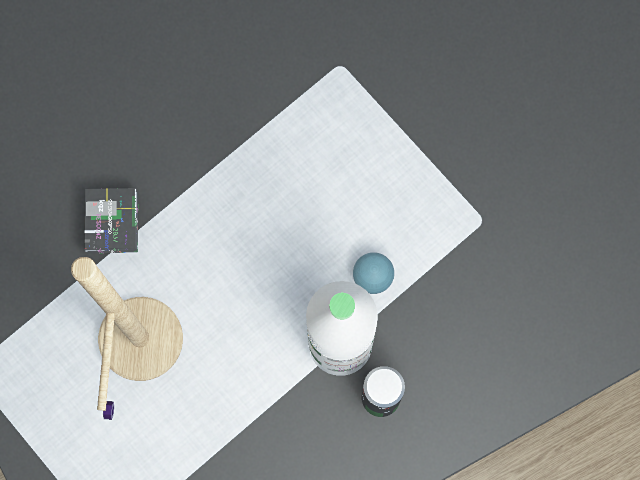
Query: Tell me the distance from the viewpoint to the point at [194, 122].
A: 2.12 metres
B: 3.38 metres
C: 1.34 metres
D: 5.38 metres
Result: A
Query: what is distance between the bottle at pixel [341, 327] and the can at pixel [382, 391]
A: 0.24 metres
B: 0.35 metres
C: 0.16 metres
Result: C
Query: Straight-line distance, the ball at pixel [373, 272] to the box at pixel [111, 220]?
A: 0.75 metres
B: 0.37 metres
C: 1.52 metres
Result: B
